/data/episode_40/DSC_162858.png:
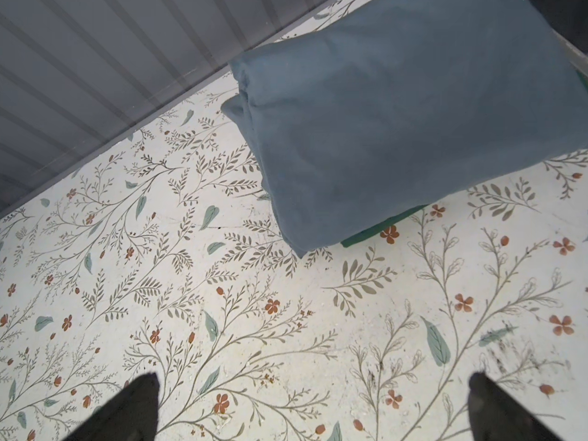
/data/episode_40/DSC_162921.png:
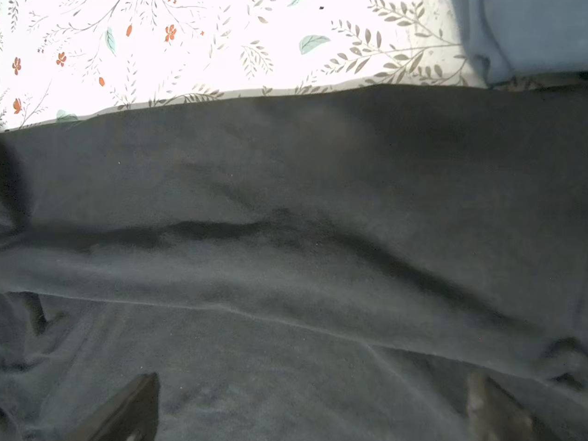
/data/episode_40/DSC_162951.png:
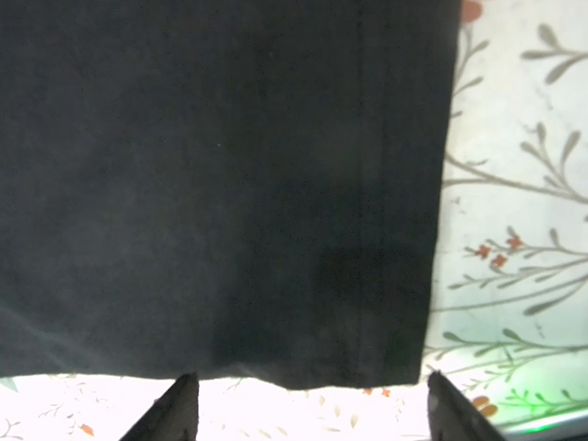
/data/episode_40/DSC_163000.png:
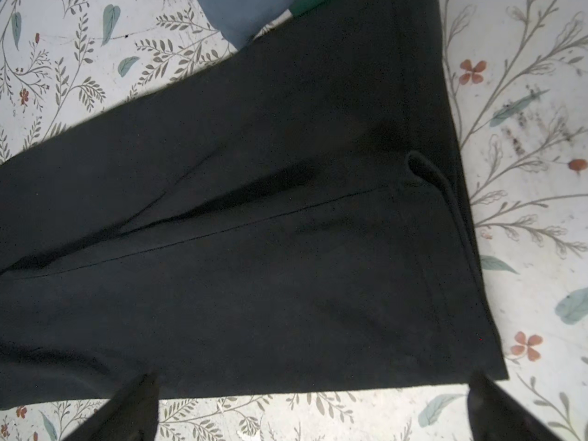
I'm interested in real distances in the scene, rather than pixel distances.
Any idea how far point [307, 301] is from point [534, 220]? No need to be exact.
It's about 132 millimeters.
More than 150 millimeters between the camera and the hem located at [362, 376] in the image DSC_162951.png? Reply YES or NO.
NO
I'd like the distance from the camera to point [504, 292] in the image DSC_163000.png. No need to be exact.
It's about 162 millimeters away.
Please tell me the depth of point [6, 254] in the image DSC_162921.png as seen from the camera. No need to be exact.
It's 298 millimeters away.
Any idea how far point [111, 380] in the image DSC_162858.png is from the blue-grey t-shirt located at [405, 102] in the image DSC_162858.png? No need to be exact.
It's about 387 millimeters.
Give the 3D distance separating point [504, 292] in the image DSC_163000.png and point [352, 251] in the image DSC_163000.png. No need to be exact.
About 84 millimeters apart.
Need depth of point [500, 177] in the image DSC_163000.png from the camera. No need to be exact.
The depth is 160 millimeters.
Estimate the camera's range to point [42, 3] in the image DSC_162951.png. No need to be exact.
About 85 millimeters.
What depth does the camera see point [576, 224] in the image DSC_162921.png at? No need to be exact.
That's 136 millimeters.
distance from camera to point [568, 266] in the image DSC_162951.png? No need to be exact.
Its depth is about 89 millimeters.
